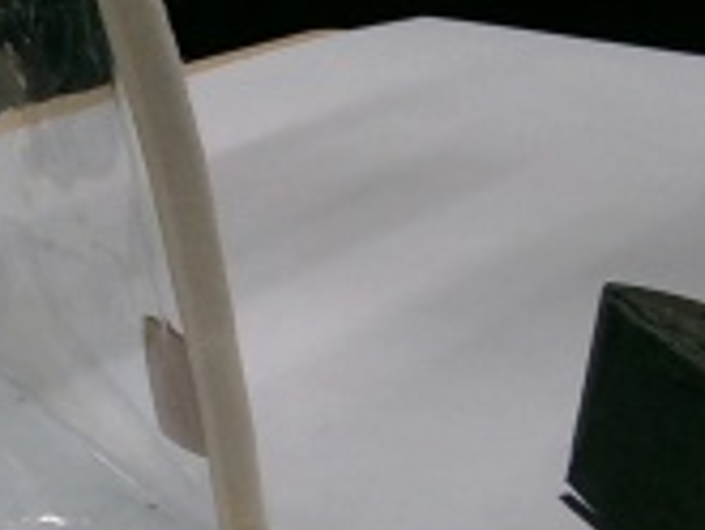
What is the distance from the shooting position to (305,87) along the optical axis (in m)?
0.579

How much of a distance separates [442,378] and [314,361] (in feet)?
0.129

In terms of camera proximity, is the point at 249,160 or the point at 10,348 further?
the point at 249,160

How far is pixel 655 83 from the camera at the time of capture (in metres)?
0.601

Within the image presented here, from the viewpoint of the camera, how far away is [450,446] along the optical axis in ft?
0.861

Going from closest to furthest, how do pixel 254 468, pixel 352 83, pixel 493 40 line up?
1. pixel 254 468
2. pixel 352 83
3. pixel 493 40

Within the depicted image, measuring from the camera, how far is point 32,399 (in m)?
0.266

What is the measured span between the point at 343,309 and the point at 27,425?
120mm

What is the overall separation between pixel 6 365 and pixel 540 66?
444 millimetres

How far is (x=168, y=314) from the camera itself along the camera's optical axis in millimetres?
192

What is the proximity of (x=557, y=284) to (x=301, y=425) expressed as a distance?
130 millimetres

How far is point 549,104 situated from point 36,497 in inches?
15.99

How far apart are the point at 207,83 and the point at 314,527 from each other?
40.9 centimetres

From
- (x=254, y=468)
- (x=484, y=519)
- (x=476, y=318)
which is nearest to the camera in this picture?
(x=254, y=468)

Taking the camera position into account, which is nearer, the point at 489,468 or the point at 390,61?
the point at 489,468

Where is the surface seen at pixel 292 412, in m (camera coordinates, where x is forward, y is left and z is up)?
(0.271, 0.018, -0.043)

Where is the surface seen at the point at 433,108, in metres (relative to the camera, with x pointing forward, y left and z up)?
(0.547, -0.042, 0.086)

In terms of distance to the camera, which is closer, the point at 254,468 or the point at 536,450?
the point at 254,468

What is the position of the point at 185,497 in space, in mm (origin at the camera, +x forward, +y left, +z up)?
(229, 42, -59)

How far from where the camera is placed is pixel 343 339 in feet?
1.022

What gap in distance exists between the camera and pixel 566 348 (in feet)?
1.031

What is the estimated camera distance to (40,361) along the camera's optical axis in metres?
0.278

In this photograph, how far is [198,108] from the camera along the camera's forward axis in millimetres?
538
